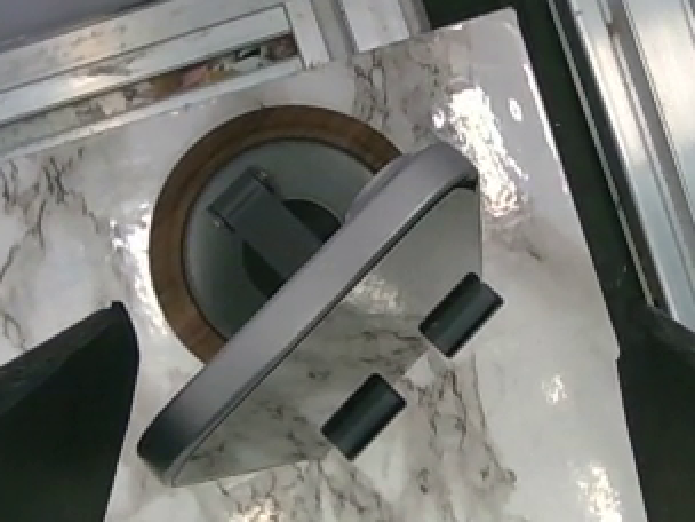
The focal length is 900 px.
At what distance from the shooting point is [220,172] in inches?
11.34

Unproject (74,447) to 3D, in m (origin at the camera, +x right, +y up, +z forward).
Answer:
(-0.037, -0.025, 0.128)

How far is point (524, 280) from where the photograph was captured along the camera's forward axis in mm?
306

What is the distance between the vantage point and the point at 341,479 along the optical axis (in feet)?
1.002

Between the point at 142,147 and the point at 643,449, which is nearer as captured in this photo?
the point at 643,449

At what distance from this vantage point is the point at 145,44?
0.317 m

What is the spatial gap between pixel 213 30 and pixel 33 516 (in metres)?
0.232

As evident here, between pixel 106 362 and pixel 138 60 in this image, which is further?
pixel 138 60

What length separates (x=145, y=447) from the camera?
13.8cm

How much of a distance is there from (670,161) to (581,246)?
44mm

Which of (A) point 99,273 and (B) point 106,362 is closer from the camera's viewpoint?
(B) point 106,362

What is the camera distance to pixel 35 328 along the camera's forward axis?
0.296 metres

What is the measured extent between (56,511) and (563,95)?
0.237 meters

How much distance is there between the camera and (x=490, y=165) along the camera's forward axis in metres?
0.303

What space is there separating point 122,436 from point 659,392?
84 millimetres

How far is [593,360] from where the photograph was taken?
0.309 meters

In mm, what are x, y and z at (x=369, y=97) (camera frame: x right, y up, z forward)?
(8, 55, 299)

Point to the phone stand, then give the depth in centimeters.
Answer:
(184, 214), 29.0 centimeters
